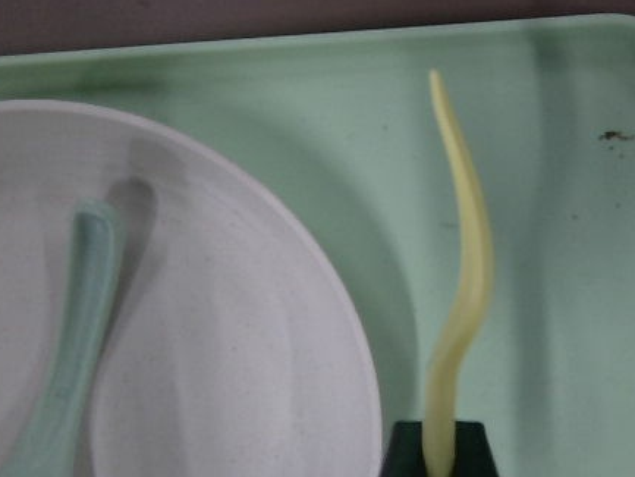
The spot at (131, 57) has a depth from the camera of 0.218 m.
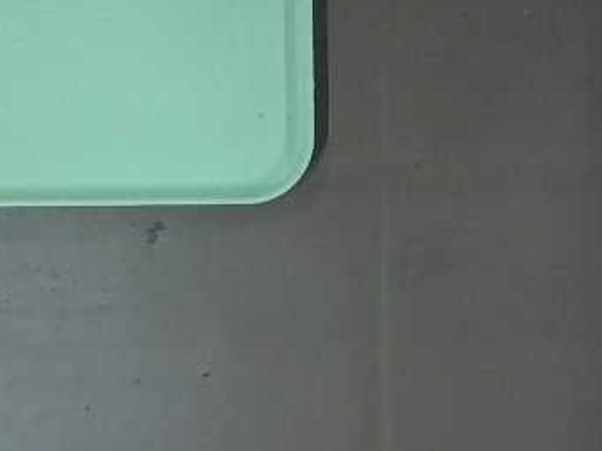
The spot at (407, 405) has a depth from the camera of 0.448 m.
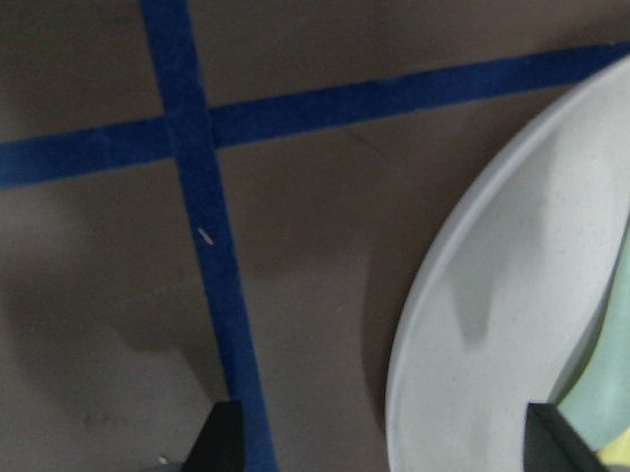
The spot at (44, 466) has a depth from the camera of 0.155 m.
